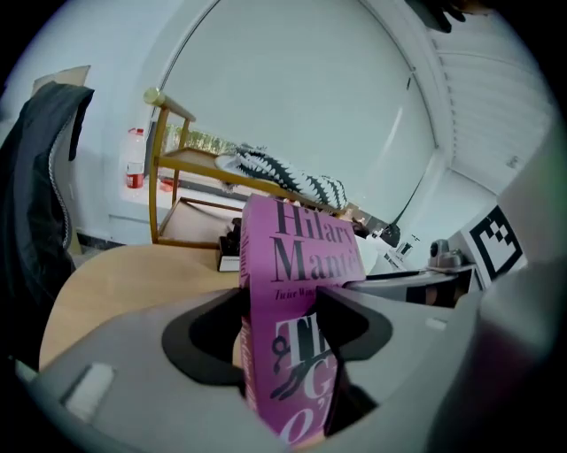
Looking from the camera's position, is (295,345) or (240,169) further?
(240,169)

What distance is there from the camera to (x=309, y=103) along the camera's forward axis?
2.077 ft

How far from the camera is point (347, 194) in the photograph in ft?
3.771

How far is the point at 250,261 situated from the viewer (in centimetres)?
8.8

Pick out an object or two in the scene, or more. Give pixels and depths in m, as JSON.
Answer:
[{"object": "wooden-frame rack", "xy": [199, 222], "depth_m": 0.468}, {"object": "magenta paperback book", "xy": [298, 257], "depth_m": 0.103}]

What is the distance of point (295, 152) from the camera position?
0.788 m

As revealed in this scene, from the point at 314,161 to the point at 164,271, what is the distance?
3.199 feet

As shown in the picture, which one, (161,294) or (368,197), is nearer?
(161,294)

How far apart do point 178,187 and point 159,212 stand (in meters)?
0.309

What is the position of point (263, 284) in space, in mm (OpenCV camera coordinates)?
(-10, 41, 86)

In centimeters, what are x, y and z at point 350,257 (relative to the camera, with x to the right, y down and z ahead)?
(7.4, 3.4, 12.6)

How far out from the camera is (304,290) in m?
0.096

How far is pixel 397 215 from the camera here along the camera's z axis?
80.70 inches

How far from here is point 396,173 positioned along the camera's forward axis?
50.42 inches

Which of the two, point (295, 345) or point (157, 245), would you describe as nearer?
point (295, 345)

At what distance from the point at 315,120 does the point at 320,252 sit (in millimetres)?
927

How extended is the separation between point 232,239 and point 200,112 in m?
0.692

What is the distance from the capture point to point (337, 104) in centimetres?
67.8
